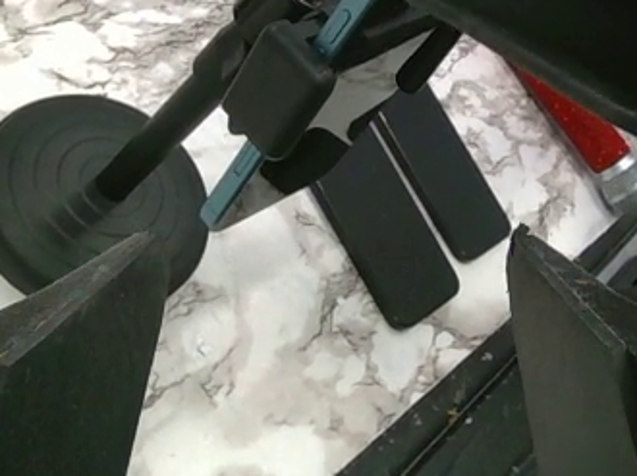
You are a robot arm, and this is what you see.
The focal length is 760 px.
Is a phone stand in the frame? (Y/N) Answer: Y.
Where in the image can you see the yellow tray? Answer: No yellow tray in view.
